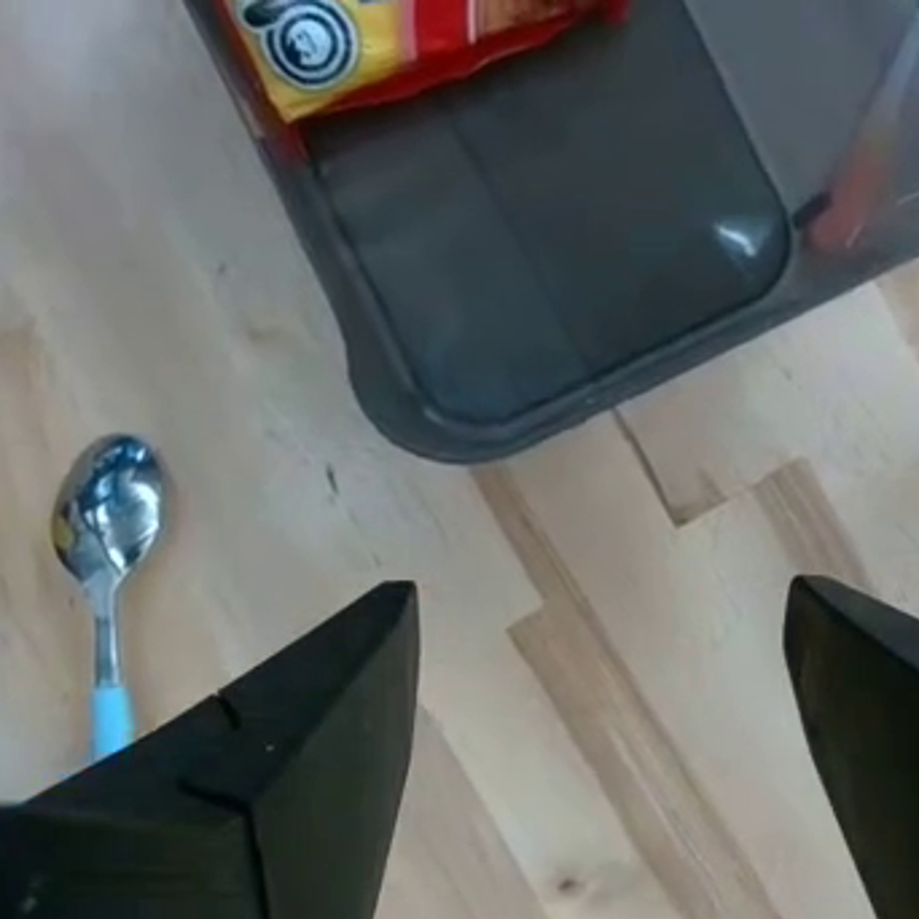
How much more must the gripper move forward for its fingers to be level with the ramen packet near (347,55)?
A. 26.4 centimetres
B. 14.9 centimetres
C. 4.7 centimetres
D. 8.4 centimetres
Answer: B
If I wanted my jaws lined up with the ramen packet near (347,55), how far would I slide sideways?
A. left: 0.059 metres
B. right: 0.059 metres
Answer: A
